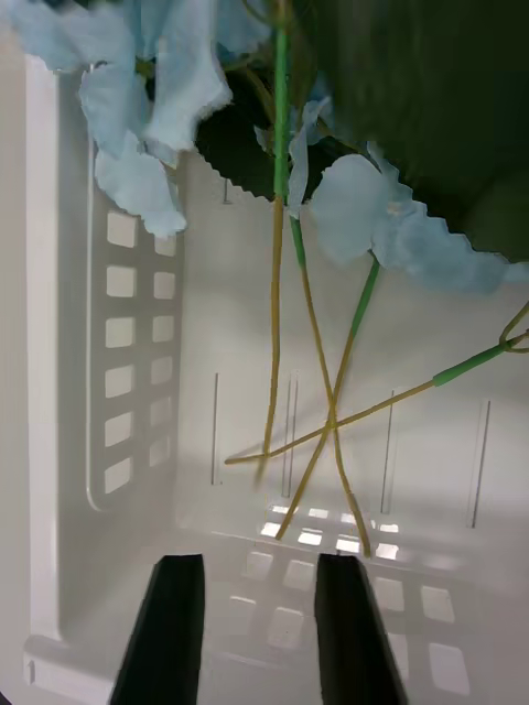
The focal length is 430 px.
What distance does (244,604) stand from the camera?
8.83 inches

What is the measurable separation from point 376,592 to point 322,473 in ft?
0.228

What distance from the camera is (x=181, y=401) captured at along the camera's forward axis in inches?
11.16

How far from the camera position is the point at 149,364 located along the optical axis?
0.813ft

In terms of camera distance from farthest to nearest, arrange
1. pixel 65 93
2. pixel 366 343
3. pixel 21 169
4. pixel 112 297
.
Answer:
pixel 21 169 > pixel 366 343 > pixel 112 297 > pixel 65 93

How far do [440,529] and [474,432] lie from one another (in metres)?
0.061

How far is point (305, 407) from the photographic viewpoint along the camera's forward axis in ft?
0.863

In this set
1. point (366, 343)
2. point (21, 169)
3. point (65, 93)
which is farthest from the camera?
point (21, 169)

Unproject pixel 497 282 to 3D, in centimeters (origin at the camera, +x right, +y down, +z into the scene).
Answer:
(12.2, -3.6, 22.2)

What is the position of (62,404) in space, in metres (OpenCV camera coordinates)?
(-0.088, 0.023, 0.189)

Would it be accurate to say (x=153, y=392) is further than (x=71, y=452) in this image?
Yes

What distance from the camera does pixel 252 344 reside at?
0.268 metres

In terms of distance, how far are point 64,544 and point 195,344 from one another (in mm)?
132

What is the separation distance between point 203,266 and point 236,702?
221 millimetres

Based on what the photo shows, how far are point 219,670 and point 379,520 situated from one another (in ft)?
0.394

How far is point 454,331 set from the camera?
0.238m

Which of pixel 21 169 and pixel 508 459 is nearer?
pixel 508 459

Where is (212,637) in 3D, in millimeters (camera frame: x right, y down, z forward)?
(-24, 136, 204)

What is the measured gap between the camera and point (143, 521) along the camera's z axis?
0.844ft

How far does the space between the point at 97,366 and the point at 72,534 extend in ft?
0.263

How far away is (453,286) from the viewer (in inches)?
8.68

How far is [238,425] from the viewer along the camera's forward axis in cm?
27.6

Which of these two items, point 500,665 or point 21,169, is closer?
point 500,665
